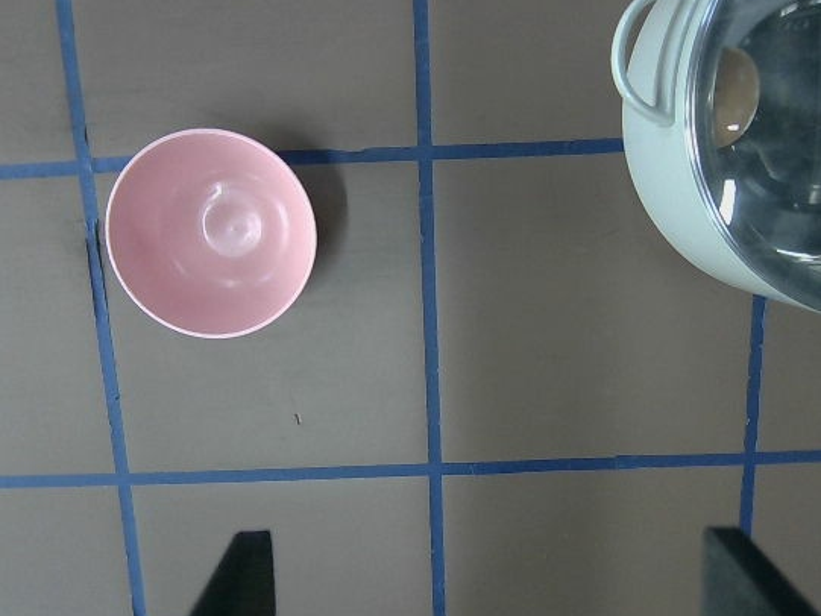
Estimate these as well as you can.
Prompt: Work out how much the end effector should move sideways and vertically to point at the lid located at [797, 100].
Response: Slide 0.226 m to the right and 0.151 m up.

